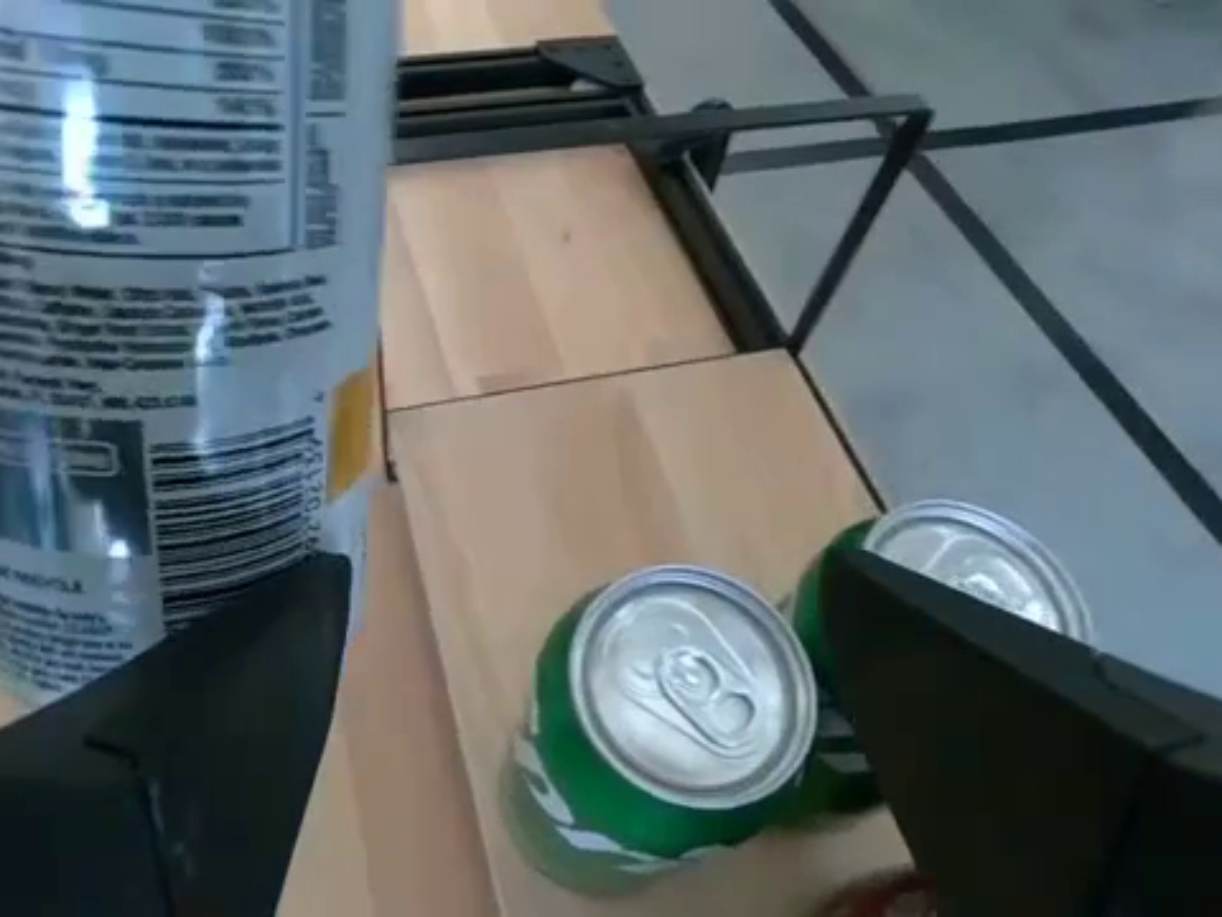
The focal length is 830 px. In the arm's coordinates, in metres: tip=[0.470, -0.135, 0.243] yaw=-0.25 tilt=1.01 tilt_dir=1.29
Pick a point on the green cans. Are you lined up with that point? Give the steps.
Green cans: at (668, 727)
Going straight down, the gripper lands at: (488, 888)
Gap right in the image ≈ 0.033 m
Gap up in the image ≈ 0.013 m
Image right, in the arm's axes = (cos(yaw), sin(yaw)) = (cos(-0.25), sin(-0.25)) = (0.969, -0.247)
Image up, in the arm's axes = (-sin(yaw), cos(yaw)) = (0.247, 0.969)
Move = gap right × image right + gap up × image up = 0.033 × (0.969, -0.247) + 0.013 × (0.247, 0.969) = (0.035, 0.004) m
New position = tip + move = (0.470, -0.135) + (0.035, 0.004) = (0.505, -0.131) m
Length of the move = √(0.035² + 0.004²) = 0.035 m
Lined up (within 0.02 m)? 0.035 ≥ 0.02, so no
